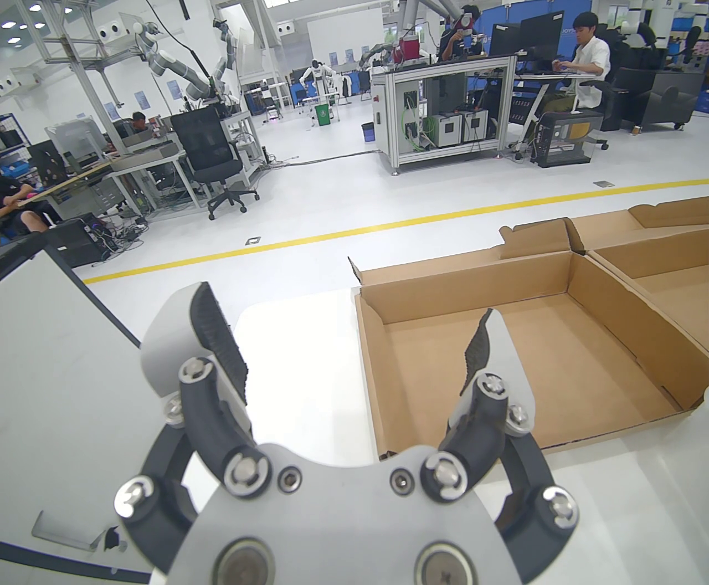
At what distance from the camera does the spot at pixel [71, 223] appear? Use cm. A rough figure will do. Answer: 256
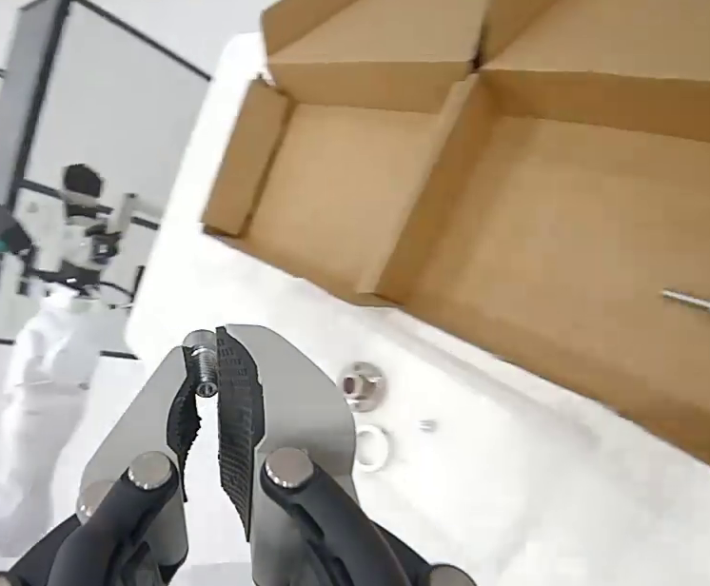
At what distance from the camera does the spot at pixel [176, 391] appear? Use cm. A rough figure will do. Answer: 10
